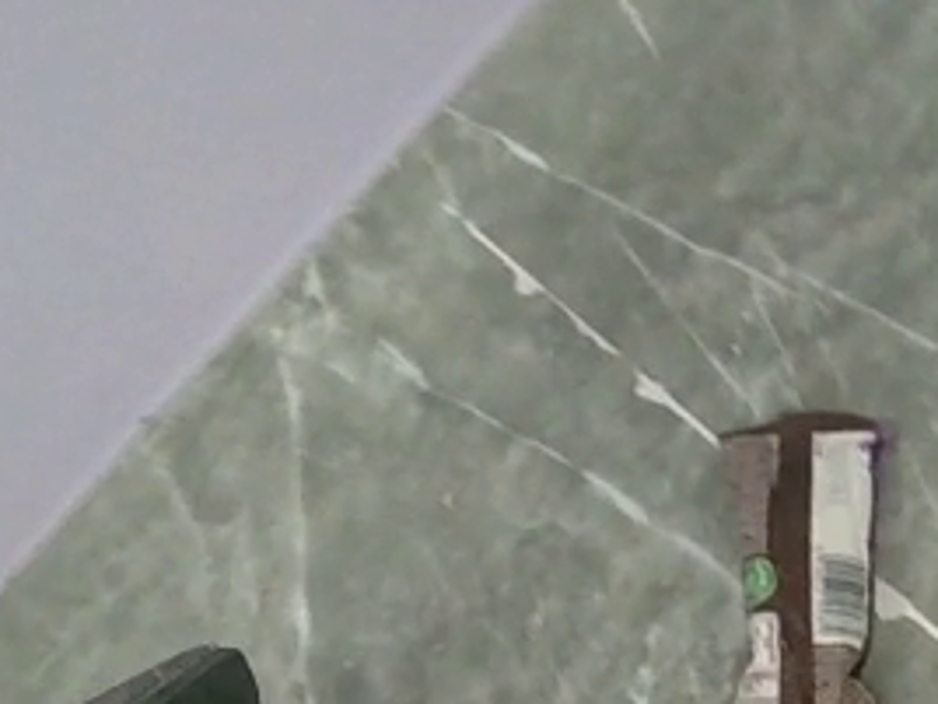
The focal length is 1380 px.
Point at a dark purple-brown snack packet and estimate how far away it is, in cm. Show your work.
Location: (803, 471)
Opposite edges: (747, 595), (873, 595)
Apparent size = 873 − 747 = 126 px
Physical size ≈ 4.1 cm
Depth = focal length × physical size ÷ apparent size = 1380 × 4.1 ÷ 126 = 44.9 cm
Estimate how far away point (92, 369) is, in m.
0.549
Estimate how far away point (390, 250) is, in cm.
56.8
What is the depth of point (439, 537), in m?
0.526
